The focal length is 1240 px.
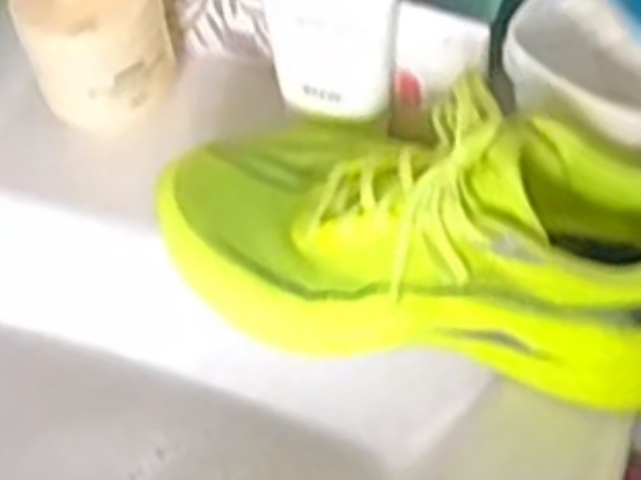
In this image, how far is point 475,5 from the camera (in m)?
0.638

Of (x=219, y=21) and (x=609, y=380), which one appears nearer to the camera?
(x=609, y=380)

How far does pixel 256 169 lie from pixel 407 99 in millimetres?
99

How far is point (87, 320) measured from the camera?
0.707 metres

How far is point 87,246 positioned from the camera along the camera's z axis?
27.61 inches

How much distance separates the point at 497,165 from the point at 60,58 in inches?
9.99

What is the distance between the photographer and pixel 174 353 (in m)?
0.706

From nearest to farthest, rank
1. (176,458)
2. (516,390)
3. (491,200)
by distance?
(491,200)
(516,390)
(176,458)

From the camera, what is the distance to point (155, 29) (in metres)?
0.663

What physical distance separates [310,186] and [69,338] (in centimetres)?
19.7

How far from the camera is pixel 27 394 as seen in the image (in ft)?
2.266

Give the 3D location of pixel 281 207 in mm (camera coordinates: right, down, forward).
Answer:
(-18, -16, 587)

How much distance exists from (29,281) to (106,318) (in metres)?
0.048

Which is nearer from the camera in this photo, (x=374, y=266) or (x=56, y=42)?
(x=374, y=266)

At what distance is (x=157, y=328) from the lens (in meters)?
0.704

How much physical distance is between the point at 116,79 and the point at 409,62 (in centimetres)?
15.3

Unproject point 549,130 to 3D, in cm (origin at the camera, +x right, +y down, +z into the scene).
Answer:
(10.2, -4.9, 55.0)

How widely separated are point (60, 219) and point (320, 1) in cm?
20.7

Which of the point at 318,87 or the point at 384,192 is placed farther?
the point at 318,87

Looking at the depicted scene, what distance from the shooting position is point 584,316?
0.539 metres

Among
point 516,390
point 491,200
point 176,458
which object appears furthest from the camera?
point 176,458

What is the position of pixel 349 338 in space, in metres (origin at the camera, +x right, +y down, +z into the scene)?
(0.014, 0.048, 0.604)

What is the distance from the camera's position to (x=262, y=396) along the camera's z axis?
0.689 meters
